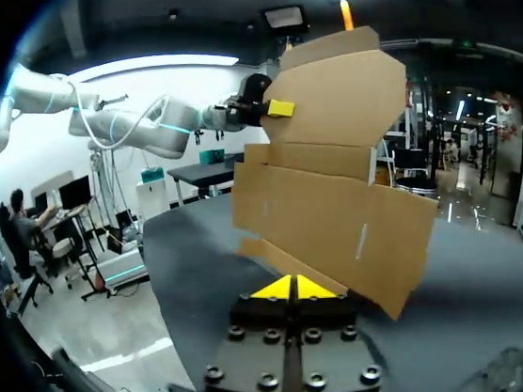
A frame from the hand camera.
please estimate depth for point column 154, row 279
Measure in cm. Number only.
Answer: 34.3
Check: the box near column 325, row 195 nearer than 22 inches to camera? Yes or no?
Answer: Yes
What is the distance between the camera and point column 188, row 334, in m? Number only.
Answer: 0.216
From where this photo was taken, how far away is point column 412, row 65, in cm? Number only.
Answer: 194.4
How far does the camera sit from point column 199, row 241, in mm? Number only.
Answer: 488
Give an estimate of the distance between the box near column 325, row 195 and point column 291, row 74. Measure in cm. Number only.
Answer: 21.2
